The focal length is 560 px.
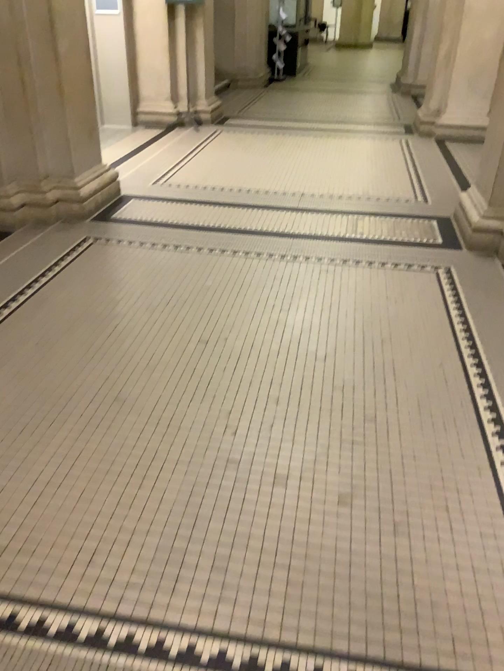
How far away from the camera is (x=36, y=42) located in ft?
12.1

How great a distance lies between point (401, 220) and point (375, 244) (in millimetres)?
592

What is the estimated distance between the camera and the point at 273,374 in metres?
2.46

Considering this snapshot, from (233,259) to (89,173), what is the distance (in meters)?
1.54

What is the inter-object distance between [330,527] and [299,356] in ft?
3.26

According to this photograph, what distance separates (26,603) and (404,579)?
1.05 m

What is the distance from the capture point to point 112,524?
1732 millimetres

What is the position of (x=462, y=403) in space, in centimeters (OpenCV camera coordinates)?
(88, 32, 233)

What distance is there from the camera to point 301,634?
4.69 ft

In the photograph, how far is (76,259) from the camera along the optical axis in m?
3.55

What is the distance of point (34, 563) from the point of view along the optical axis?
1.61 meters

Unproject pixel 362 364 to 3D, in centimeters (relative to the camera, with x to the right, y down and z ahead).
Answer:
(51, 17, 256)

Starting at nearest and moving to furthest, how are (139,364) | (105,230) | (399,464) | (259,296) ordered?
(399,464)
(139,364)
(259,296)
(105,230)

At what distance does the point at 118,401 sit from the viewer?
2268mm

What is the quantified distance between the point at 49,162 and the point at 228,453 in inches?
116

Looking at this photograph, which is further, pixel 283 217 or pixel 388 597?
pixel 283 217

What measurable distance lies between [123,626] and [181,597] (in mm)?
166

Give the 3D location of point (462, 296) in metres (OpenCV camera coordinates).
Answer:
(1.21, -0.18, 3.20)

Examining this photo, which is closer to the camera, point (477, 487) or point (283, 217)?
point (477, 487)

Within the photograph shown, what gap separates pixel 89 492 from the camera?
6.05ft

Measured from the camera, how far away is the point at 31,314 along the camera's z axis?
114 inches

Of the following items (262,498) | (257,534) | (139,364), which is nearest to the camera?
(257,534)

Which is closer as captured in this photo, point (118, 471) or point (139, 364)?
point (118, 471)
